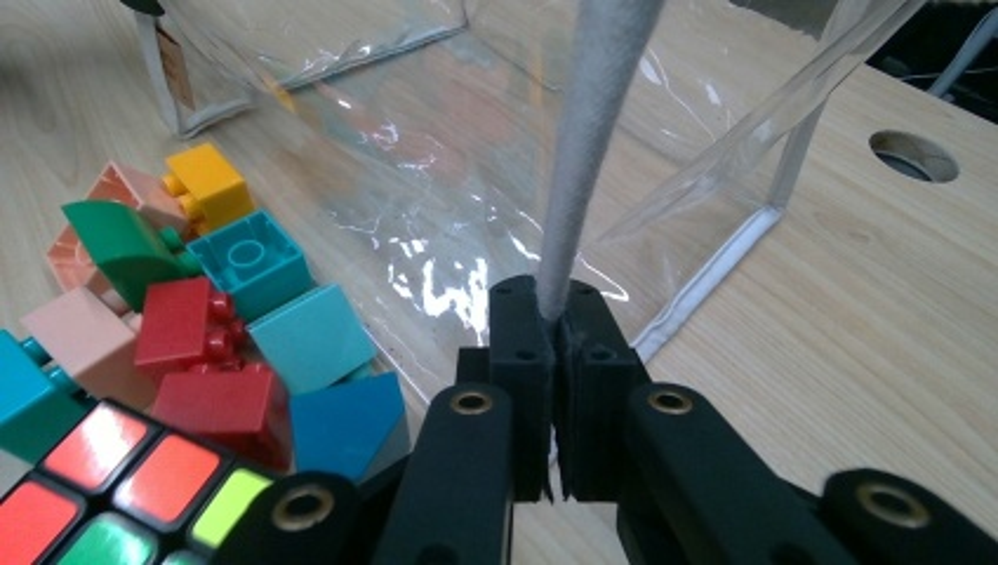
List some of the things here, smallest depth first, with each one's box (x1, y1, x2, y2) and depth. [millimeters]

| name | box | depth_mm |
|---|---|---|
| blue toy block | [290, 372, 410, 483] | 139 |
| red toy block | [151, 363, 292, 471] | 140 |
| pink toy block | [21, 287, 155, 410] | 149 |
| red toy block | [134, 278, 247, 381] | 156 |
| teal toy block | [64, 200, 200, 311] | 158 |
| blue toy block | [247, 285, 374, 396] | 167 |
| pink toy block | [47, 162, 188, 294] | 183 |
| blue toy block | [188, 210, 315, 323] | 190 |
| yellow toy block | [162, 144, 254, 235] | 195 |

